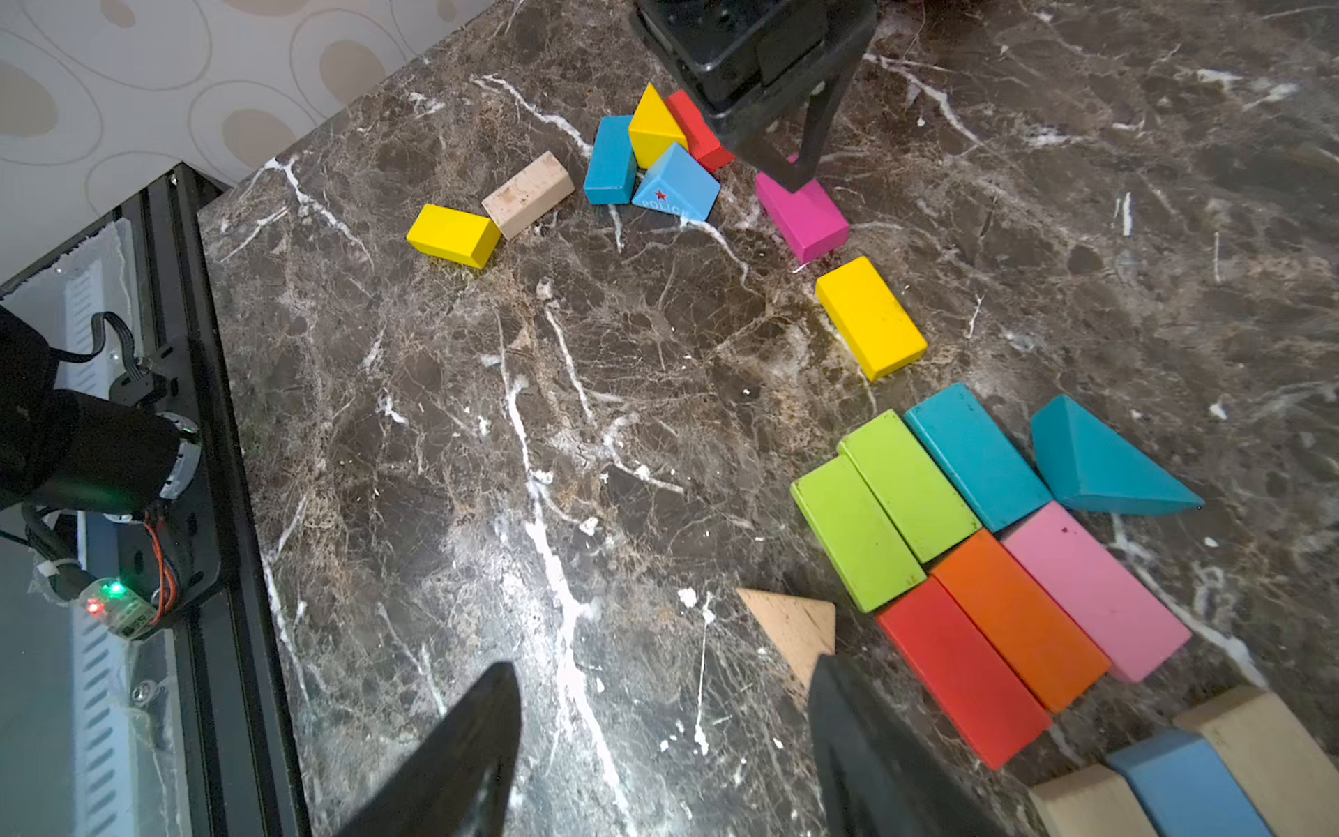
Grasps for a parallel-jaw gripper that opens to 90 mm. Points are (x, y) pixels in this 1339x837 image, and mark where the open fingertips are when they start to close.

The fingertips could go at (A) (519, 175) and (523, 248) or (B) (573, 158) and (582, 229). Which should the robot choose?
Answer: A

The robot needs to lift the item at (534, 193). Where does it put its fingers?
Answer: [[492, 186], [501, 279]]

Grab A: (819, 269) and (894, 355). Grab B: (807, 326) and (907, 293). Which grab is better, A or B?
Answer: B

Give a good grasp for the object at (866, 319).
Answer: [[822, 345], [909, 300]]

